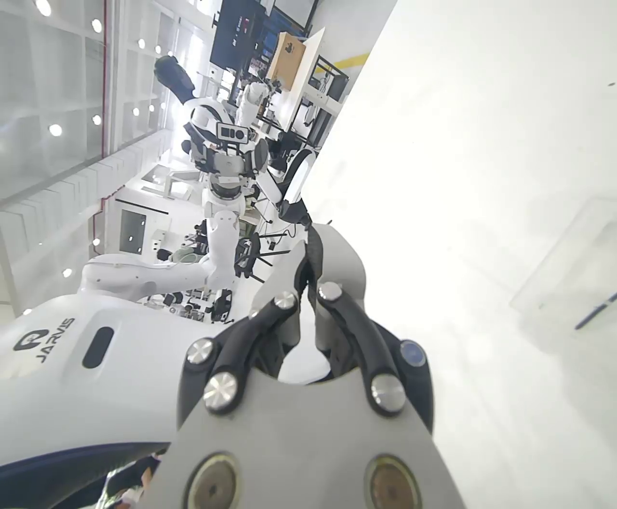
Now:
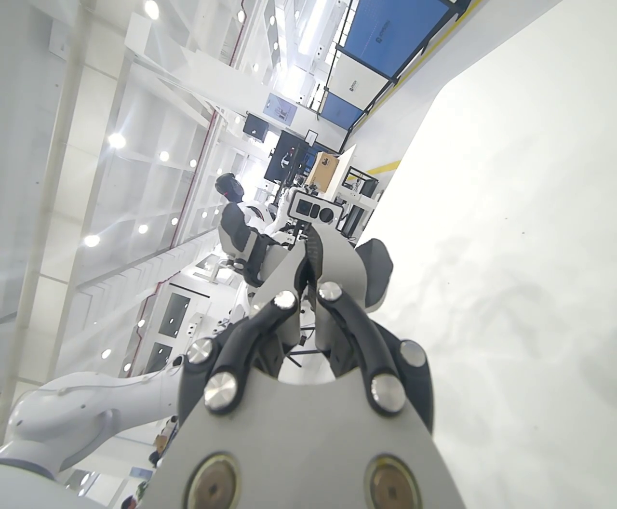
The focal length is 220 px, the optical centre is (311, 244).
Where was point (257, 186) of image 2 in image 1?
[201, 73]
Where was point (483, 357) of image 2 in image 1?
[378, 213]
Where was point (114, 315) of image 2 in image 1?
[60, 234]
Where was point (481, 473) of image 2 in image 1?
[367, 261]
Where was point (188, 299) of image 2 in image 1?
[143, 215]
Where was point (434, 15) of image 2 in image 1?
out of view
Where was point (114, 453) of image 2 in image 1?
hidden
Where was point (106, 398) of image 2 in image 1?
[131, 272]
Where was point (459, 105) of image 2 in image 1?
[409, 14]
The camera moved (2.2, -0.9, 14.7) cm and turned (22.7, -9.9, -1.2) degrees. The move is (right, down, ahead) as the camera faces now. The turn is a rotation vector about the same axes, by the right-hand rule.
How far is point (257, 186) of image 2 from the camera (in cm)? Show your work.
Same point in image 1: (201, 73)
Lens distortion: small
With the camera's turn undone = (201, 73) rotated by (-22.7, 9.9, 1.2) degrees = (262, 189)
Shift in x = 262 - 257 = 5 px, too small to triangulate
Depth: about 516.4 cm
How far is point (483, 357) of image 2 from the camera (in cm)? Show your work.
Same point in image 1: (378, 213)
Lens distortion: small
With the camera's turn undone = (378, 213) rotated by (-22.7, 9.9, 1.2) degrees = (425, 305)
Shift in x = 425 - 483 = -58 px
Pixels from centre = 425 - 311 = 114 px
Depth = (focal length * move right - pixels from centre * move ahead) / shift = (220 * 2.2 - 114 * 14.7) / (-58) = (484 - 1675.8) / (-58) = -1191.8 / (-58) = 20.5 cm
